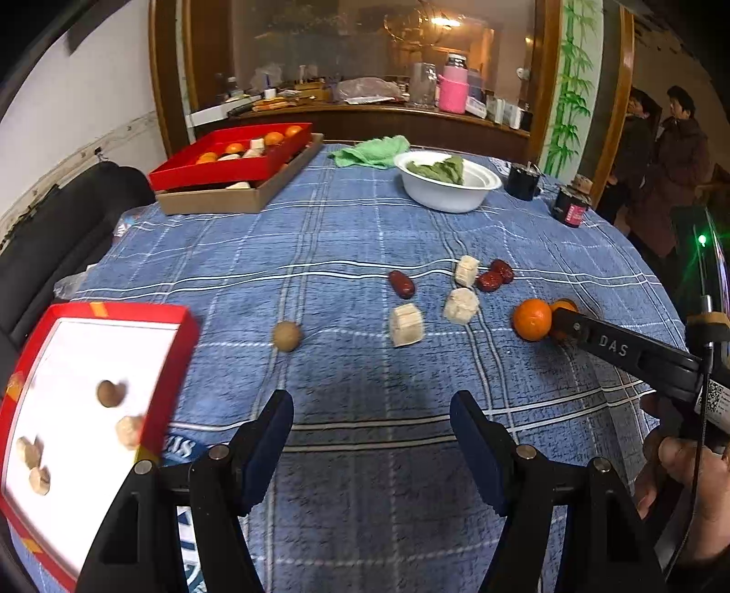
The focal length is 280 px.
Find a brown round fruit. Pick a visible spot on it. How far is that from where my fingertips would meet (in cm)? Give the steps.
Where the fingertips would meet: at (366, 396), depth ≈ 13.1 cm
Brown round fruit: at (287, 334), depth ≈ 19.1 cm
Forward = object depth − fingertip depth = 19.1 − 13.1 = 6.0 cm
Right of the fingertips ≈ -5.5 cm
Down from the fingertips ≈ -2.7 cm
Distance = √(forward² + right² + down²) = √(6.0² + (-5.5)² + (-2.7)²) = 8.6 cm
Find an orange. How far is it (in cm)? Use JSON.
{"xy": [530, 318], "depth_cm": 19.5}
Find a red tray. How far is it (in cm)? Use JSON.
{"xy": [178, 171], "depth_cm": 32.0}
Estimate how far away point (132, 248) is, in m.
0.300
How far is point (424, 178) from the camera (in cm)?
29.9
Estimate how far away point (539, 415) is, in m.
0.167
